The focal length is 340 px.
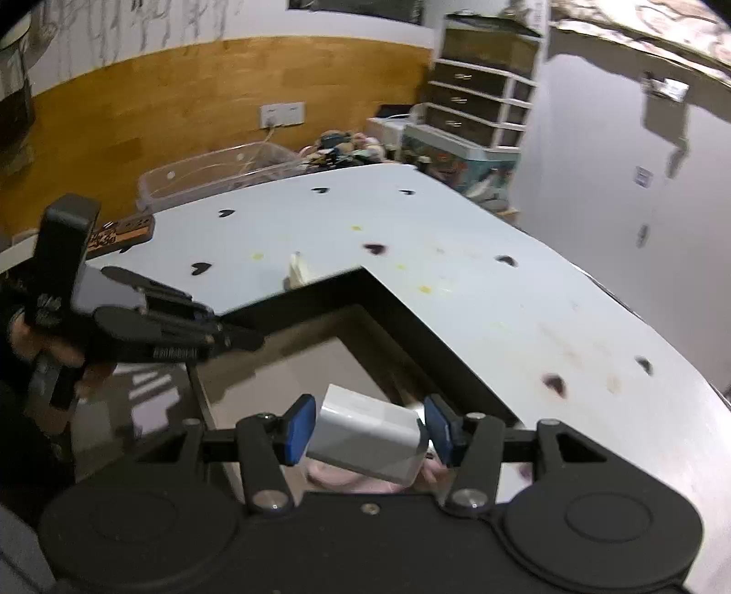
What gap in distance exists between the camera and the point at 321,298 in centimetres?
30.7

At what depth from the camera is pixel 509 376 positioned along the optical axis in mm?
322

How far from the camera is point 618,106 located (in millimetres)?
702

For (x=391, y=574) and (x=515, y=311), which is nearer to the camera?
(x=391, y=574)

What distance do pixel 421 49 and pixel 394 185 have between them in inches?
41.34

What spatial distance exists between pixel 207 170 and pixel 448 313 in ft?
2.597

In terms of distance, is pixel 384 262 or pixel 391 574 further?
pixel 384 262

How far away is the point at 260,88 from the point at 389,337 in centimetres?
110.0

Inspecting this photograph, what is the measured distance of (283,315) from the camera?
29.1 centimetres

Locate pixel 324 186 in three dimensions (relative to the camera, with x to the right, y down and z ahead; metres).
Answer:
(-0.094, -0.251, 0.618)

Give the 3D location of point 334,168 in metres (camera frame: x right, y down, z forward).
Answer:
(-0.121, -0.461, 0.983)

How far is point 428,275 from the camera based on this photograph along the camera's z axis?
43.2 cm

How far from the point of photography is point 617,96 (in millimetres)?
687

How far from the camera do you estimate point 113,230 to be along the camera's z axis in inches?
17.31

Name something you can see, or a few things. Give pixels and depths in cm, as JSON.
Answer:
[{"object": "white rectangular block", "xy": [368, 439], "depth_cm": 12.9}]

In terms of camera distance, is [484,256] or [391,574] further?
[484,256]

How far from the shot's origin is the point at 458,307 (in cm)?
39.2

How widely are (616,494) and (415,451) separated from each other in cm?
9.0
